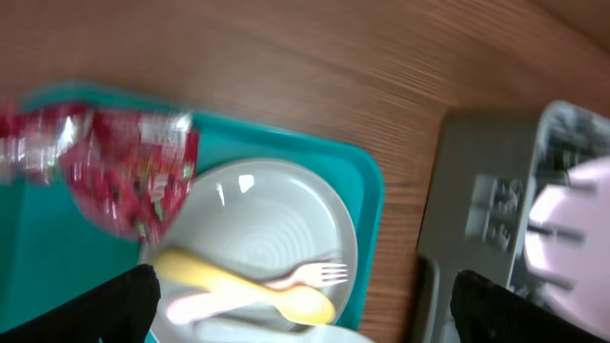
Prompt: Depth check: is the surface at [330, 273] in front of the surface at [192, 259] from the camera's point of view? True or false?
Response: false

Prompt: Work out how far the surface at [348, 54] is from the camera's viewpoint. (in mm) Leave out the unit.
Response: 298

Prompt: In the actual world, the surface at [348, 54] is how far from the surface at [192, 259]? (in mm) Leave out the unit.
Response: 231

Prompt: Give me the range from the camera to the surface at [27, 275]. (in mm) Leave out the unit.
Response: 217

